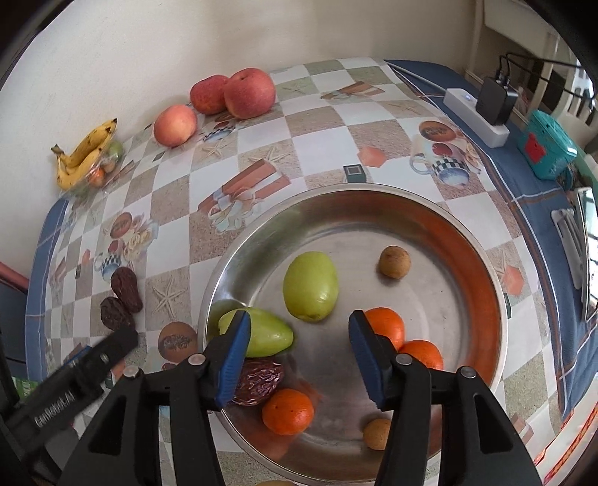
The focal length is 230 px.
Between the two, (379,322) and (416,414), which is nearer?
(416,414)

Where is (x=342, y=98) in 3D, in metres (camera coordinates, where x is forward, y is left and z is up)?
(0.268, -0.064, 0.227)

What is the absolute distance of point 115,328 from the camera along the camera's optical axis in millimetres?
174

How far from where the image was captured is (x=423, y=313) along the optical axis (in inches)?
6.10

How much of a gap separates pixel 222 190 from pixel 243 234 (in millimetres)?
87

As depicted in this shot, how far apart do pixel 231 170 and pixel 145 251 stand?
0.14 meters

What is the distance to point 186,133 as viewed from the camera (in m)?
0.27

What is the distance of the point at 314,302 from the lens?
0.15m

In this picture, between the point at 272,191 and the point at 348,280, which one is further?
the point at 272,191

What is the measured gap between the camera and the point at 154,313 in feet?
0.64

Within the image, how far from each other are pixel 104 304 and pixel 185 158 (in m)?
0.21

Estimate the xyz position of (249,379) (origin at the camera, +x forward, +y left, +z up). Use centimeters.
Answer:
(12.8, 3.1, -7.8)

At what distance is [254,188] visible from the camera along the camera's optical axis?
220mm

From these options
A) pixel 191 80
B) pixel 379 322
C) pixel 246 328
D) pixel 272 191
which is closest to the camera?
pixel 246 328

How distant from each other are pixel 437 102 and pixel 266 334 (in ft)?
1.26

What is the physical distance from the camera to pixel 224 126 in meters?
0.28

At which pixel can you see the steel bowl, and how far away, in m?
(467, 239), 0.138 m

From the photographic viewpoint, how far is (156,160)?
28.6cm
